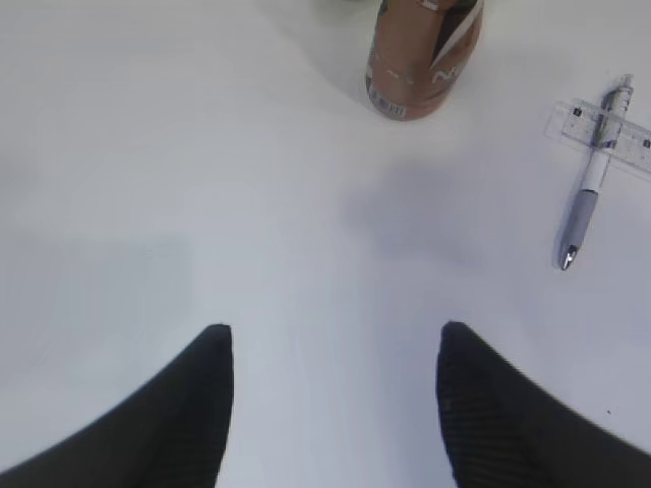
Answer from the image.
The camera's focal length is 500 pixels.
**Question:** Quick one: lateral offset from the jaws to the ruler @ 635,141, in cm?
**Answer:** 20.8 cm right.

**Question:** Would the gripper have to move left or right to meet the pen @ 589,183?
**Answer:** Right.

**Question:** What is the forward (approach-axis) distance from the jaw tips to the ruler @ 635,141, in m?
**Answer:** 0.244 m.

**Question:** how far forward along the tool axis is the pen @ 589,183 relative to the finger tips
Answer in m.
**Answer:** 0.220 m.

